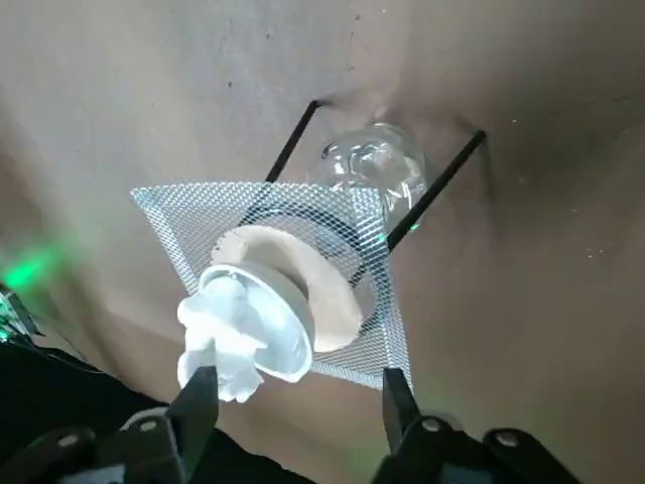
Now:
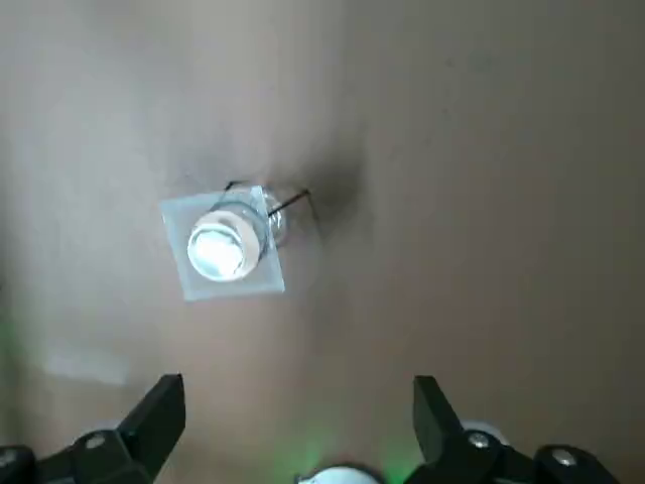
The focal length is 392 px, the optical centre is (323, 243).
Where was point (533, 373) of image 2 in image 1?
out of view
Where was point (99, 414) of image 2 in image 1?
[168, 361]
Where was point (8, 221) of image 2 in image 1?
[6, 141]
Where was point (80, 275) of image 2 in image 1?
[106, 221]
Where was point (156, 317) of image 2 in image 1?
hidden
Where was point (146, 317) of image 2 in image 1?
hidden
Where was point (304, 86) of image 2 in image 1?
out of view
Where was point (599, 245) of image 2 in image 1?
out of view
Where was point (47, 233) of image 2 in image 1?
[53, 162]
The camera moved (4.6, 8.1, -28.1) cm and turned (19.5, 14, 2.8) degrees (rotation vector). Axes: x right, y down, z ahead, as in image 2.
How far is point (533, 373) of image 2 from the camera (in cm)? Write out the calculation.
In image 1: out of view, so can't triangulate
Depth ≈ 56.1 cm
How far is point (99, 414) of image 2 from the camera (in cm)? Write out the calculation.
In image 1: (168, 361)
Lens distortion: small
Without the rotation = (168, 361) rotated by (-19.5, -14, -2.8) degrees = (4, 582)
Parallax in y = 582 - 414 = 168 px
Pixels from centre = 582 - 243 = 339 px
Depth = (focal length * move down - pixels from centre * move ahead) / parallax = (392 * 8.1 - 339 * (-28.1)) / 168 = (3175.2 - (-9525.9)) / 168 = 12701.1 / 168 = 75.6 cm
